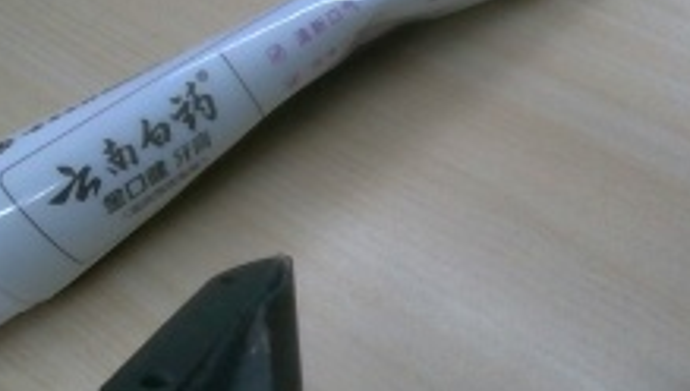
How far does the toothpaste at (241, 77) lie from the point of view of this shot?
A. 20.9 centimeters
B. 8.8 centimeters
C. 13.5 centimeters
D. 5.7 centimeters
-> C
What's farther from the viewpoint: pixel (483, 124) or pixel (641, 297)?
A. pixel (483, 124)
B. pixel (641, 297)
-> A
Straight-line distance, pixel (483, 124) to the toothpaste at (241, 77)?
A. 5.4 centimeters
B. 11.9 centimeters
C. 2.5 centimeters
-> A
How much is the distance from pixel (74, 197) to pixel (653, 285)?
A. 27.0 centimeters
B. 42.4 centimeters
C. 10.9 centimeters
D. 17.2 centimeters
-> C
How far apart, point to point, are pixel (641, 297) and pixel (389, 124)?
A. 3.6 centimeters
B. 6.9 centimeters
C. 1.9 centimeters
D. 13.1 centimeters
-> B
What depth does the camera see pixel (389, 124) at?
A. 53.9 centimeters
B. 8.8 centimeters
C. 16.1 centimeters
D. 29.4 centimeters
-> C
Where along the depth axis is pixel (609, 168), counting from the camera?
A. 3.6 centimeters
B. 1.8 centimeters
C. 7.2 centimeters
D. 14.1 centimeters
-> D
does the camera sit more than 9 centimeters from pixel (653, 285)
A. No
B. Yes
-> B
